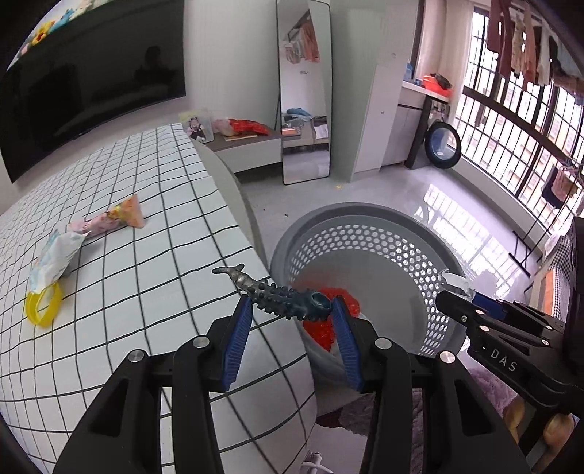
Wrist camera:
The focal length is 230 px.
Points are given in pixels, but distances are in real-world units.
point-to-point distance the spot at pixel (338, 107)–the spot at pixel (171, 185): 157.6 cm.
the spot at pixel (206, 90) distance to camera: 108.3 cm.
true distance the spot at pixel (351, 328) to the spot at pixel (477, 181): 294.9 cm.
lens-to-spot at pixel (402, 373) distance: 5.7 cm.
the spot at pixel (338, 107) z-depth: 143.8 cm.
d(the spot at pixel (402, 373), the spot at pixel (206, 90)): 154.7 cm.
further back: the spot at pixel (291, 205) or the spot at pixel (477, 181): The spot at pixel (477, 181).
